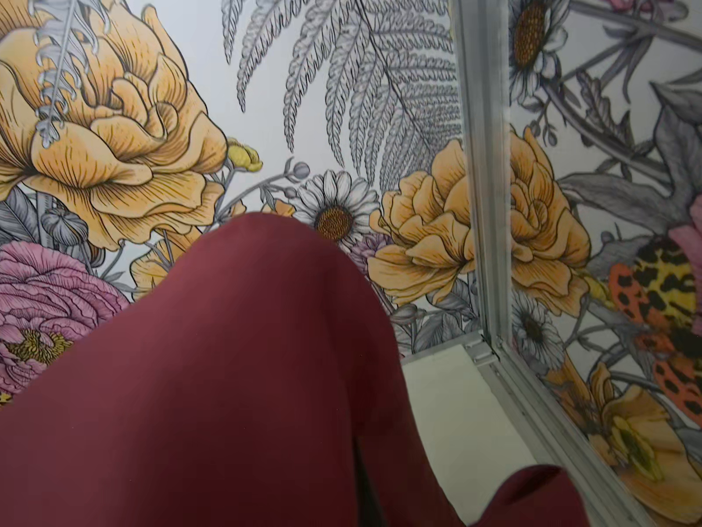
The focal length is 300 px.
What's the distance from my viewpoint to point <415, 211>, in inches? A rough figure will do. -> about 17 in
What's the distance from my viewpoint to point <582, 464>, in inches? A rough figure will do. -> about 16 in
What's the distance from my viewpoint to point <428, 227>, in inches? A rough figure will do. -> about 18 in
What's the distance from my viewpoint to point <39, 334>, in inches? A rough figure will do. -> about 17 in
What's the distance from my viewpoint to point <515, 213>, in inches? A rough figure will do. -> about 16 in
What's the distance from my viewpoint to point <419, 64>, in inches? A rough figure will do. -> about 14 in
